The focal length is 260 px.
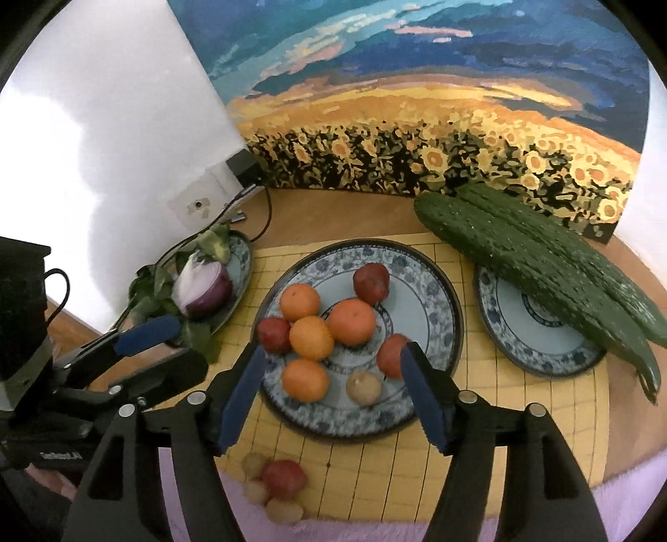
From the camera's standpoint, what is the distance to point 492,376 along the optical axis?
150 mm

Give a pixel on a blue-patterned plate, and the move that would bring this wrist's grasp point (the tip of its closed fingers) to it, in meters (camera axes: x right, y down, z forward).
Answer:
(438, 288), offset (0.081, -0.029, 0.060)

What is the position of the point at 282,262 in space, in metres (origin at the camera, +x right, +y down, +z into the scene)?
(-0.058, -0.019, 0.285)

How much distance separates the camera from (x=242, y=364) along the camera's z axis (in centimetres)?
9.4

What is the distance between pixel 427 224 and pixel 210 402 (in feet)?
0.640

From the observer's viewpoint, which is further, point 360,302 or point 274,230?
point 274,230

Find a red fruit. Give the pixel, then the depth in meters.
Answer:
(284, 478), 0.132 meters

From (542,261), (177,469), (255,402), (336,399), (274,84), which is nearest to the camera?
(177,469)

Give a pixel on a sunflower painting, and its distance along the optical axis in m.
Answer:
(417, 138), 0.212 m

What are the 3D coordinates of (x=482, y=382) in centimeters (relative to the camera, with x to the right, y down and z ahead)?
(10.7, 7.5, 15.1)

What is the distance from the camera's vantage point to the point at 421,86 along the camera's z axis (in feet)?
0.539

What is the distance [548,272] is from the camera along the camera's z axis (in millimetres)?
127

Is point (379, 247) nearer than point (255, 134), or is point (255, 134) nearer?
point (379, 247)

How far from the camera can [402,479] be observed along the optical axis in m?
0.132

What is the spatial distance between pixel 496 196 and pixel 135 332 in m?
0.303

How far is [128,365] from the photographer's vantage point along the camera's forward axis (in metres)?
0.297

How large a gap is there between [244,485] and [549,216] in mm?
369

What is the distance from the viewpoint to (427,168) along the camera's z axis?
23.6 cm

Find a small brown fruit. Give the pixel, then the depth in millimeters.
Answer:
[364, 388], 156 millimeters

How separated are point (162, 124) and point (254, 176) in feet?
0.566

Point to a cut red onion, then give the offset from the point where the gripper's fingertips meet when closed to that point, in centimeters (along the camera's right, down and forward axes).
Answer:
(204, 288), offset (-12.8, -2.8, 9.9)

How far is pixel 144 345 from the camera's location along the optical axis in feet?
0.493
